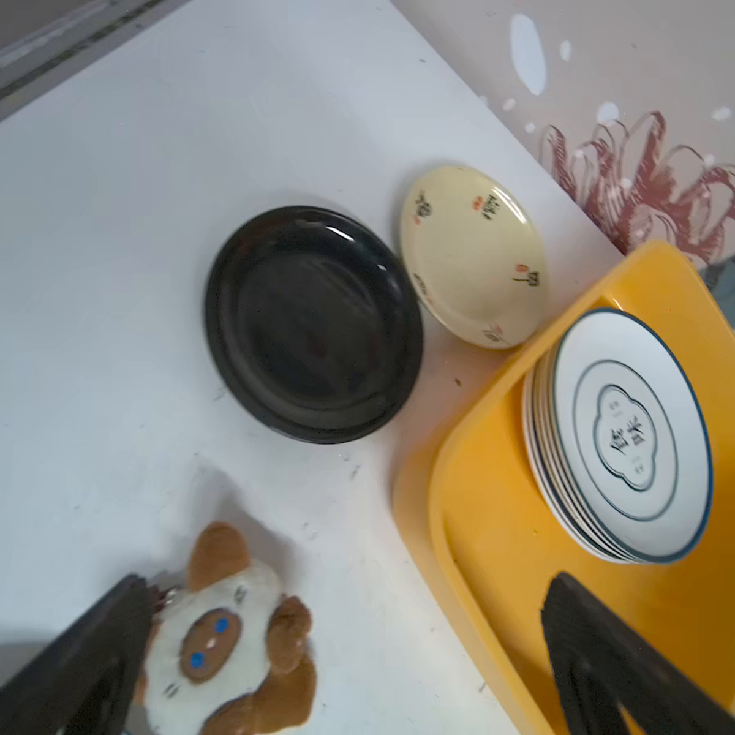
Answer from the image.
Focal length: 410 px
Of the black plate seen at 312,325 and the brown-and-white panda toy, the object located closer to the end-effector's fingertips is the brown-and-white panda toy.
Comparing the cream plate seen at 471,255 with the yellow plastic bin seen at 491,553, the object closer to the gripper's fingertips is the yellow plastic bin.
